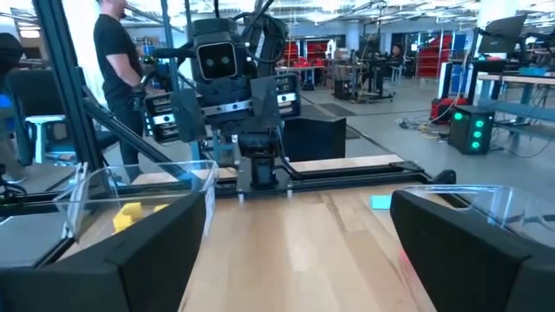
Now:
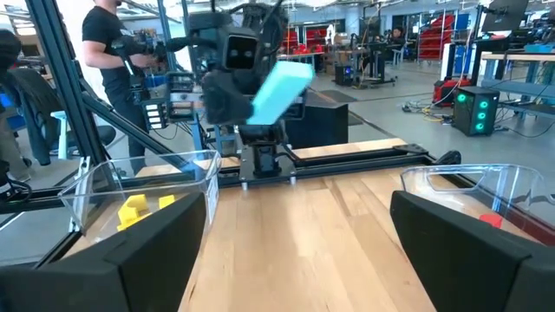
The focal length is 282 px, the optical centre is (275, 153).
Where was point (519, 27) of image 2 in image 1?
[514, 50]
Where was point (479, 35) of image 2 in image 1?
[476, 55]
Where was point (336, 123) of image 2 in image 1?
[334, 137]
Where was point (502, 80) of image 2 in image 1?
[498, 100]
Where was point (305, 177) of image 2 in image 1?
[302, 190]
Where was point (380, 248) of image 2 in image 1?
[374, 265]
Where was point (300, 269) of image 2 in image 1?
[294, 284]
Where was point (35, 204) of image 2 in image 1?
[27, 208]
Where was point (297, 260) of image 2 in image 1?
[292, 275]
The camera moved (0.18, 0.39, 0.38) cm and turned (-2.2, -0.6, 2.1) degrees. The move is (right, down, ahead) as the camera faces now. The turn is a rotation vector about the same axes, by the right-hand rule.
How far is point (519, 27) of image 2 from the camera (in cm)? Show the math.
Same point in image 1: (514, 50)
Lens distortion: small
Without the rotation = (514, 50) rotated by (2.2, 0.6, -2.1) degrees = (519, 28)
Disparity in y = 28 - 27 = 1 px, too small to triangulate
Depth by eye ~ 314.4 cm
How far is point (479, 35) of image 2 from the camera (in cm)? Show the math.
Same point in image 1: (476, 55)
Lens distortion: small
Without the rotation = (476, 55) rotated by (2.2, 0.6, -2.1) degrees = (480, 34)
Disparity in x = 480 - 479 = 1 px, too small to triangulate
Depth by eye ~ 345.5 cm
